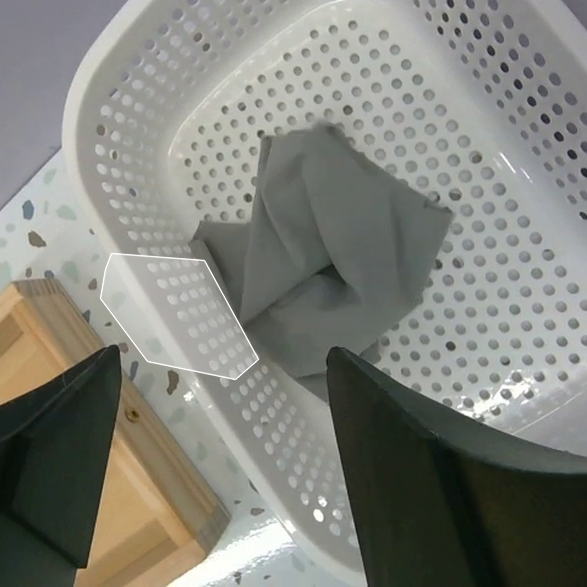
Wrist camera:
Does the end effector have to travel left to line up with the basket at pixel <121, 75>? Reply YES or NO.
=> YES
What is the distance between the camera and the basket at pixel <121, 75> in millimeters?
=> 287 millimeters
